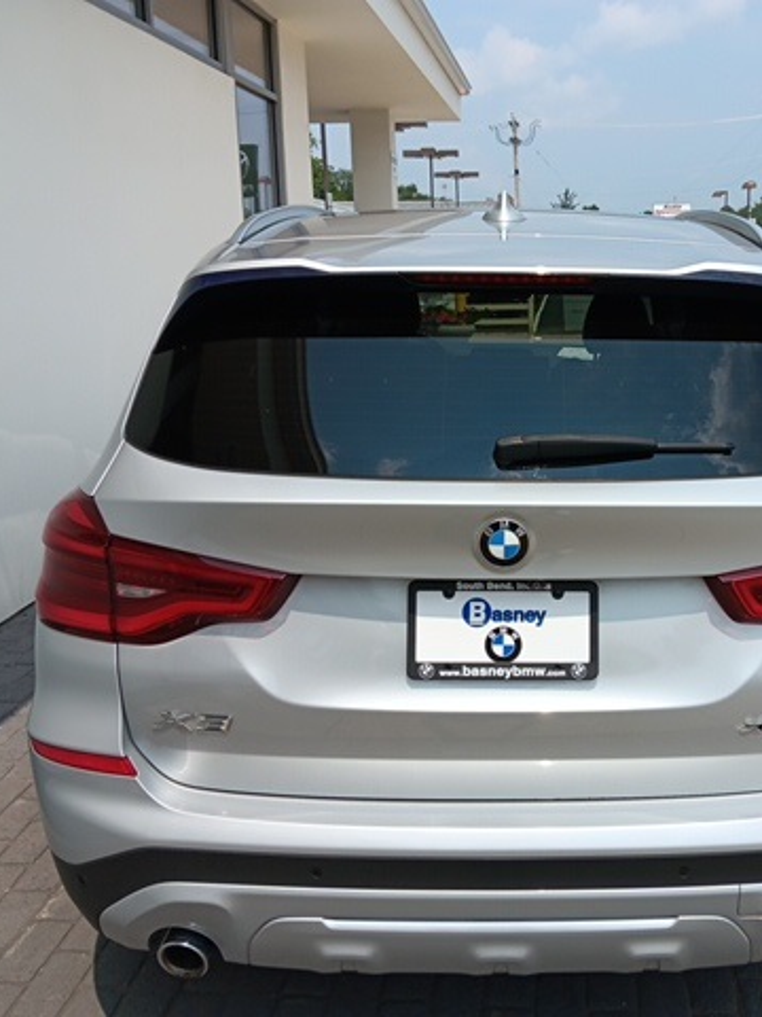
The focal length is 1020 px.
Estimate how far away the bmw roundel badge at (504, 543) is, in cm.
161.8
